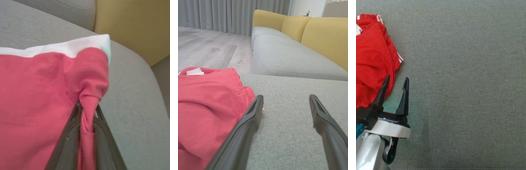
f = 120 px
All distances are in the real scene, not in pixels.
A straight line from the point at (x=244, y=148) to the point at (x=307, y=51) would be 93.9 cm long.
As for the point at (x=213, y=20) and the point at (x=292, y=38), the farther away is the point at (x=213, y=20).
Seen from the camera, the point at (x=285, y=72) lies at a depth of 53.7 cm.
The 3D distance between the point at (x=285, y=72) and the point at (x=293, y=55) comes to 21.5 cm.
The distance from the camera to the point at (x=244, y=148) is 6.7 cm.
